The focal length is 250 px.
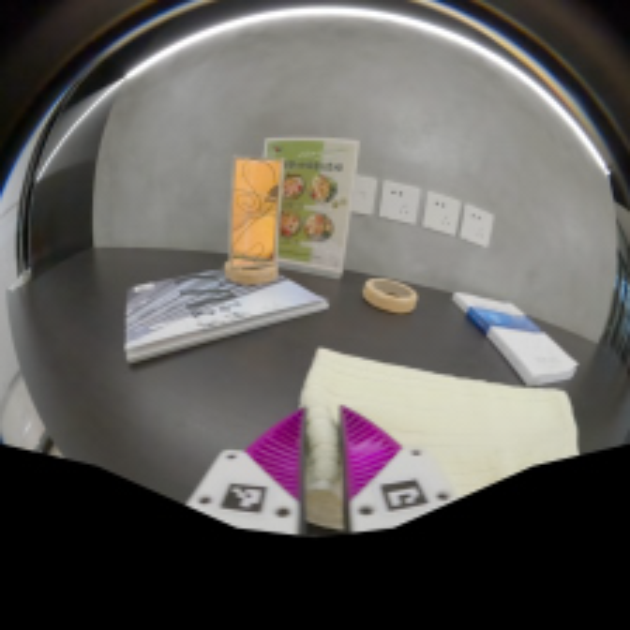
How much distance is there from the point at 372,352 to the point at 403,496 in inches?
9.46

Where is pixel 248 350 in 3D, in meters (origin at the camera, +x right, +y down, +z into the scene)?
(-0.078, 0.042, 0.279)

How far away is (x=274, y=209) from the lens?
0.394 m

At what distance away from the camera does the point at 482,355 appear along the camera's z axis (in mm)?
315

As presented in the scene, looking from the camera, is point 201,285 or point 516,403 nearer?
point 516,403

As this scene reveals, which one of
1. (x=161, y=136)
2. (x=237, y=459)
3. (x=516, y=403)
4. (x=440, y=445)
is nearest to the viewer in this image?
(x=237, y=459)

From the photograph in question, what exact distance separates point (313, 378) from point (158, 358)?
178 millimetres

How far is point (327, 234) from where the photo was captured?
1.665 ft

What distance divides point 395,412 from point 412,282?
0.428m

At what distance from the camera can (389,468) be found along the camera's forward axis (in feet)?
0.281

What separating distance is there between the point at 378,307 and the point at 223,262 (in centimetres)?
37.5

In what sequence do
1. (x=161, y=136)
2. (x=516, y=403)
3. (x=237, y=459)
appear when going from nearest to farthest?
(x=237, y=459) → (x=516, y=403) → (x=161, y=136)

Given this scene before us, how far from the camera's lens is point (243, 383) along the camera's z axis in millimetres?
229

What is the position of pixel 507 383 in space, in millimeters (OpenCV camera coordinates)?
(271, 98, 255)

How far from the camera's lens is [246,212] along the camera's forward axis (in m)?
0.378

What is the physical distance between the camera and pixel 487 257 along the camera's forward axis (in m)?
0.495

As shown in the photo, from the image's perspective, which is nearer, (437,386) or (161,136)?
(437,386)

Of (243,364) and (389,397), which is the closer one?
(389,397)

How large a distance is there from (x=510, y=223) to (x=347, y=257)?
454mm

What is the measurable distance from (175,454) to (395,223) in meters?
0.570

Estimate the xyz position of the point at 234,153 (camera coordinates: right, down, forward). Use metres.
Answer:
(-0.206, -0.411, 0.504)

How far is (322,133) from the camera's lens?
0.456 m

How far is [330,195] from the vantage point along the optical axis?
1.542 ft
